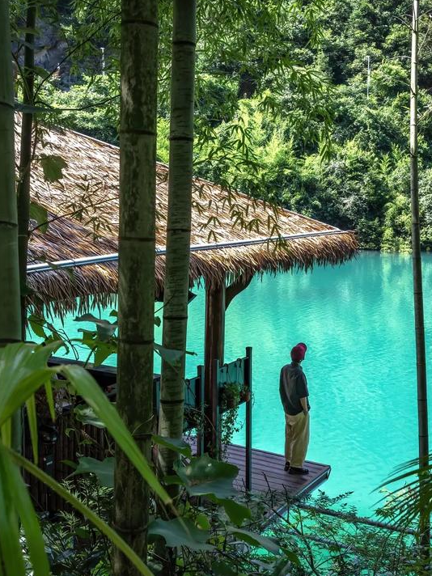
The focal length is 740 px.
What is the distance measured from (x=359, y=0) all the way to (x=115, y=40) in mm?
18003

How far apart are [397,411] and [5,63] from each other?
9.31 meters

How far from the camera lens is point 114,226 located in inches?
164

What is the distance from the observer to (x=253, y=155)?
2478 millimetres

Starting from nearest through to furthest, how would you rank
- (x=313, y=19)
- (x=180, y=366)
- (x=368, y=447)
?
(x=180, y=366)
(x=313, y=19)
(x=368, y=447)

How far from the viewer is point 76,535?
1.83 meters

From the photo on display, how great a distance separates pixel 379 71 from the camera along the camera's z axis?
17.0m

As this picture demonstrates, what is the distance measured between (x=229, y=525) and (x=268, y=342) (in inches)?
449

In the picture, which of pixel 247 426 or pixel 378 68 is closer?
pixel 247 426

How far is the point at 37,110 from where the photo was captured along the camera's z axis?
1.41 metres

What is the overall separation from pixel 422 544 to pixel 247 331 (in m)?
11.9

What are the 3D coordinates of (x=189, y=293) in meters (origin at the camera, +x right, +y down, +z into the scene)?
(-0.08, 0.02, 2.24)

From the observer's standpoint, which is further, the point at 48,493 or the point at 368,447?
the point at 368,447

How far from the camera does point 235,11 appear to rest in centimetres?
258

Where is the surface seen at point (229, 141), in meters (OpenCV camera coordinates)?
(0.04, -0.45, 2.32)

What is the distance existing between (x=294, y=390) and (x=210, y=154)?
145 inches

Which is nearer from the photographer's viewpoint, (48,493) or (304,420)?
(48,493)

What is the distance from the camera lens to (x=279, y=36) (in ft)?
8.67

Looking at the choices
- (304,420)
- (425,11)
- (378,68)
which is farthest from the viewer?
(378,68)

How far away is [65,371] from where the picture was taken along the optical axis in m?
0.46

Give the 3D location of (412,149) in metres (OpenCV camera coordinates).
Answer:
(1.17, -0.83, 4.42)

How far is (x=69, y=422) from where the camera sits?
349cm

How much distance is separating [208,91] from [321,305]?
1313 cm
